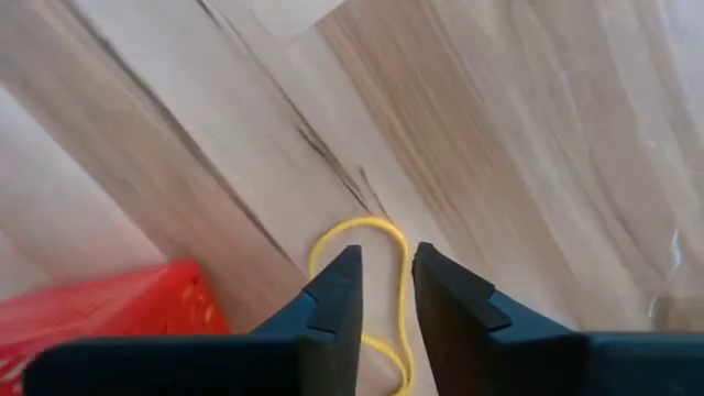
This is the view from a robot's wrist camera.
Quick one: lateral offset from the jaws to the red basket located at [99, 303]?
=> 9.3 cm left
